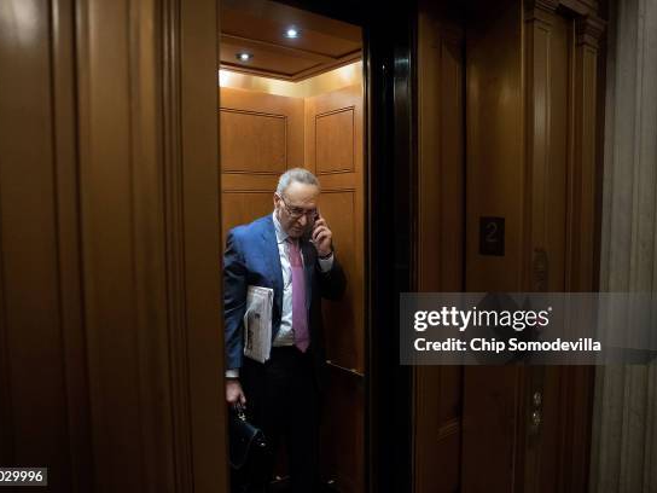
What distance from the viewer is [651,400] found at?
1.65m

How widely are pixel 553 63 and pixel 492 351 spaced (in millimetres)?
871

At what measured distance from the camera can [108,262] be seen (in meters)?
0.82

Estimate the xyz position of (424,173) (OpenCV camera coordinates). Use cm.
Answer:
(26, -20, 145)

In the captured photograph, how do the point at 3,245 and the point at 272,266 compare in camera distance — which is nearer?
the point at 3,245

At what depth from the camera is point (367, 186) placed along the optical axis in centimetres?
156

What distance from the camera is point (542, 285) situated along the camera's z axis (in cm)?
156

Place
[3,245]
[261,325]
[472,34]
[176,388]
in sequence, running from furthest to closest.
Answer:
[261,325] > [472,34] > [176,388] > [3,245]

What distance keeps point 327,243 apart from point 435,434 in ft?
2.71

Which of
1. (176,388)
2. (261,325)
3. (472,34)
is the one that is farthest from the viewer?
(261,325)

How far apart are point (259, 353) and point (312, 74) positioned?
1.23m

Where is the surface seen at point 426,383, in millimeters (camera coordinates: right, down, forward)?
(283, 394, 1516)

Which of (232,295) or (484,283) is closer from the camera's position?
(484,283)

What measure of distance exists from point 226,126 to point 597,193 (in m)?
1.43

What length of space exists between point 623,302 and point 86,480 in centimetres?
160

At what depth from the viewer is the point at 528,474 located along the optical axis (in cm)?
154

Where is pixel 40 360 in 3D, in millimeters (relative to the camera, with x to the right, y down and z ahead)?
(-428, 169, 788)

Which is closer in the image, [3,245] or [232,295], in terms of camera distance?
[3,245]

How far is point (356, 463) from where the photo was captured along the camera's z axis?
2204 mm

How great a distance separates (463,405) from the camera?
1.62 meters

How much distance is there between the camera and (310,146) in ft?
7.72

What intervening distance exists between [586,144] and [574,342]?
0.64m

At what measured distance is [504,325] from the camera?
1542 millimetres
